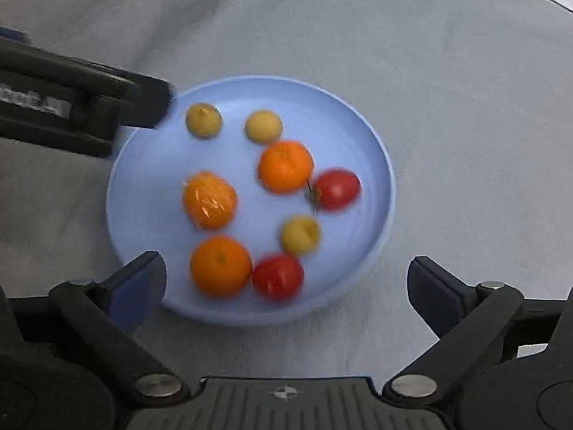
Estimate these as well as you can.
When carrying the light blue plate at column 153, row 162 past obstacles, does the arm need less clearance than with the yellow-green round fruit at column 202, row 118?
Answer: No.
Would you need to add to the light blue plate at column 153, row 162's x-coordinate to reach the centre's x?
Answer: Yes.
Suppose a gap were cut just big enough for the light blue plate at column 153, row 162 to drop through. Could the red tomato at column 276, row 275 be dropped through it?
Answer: Yes.
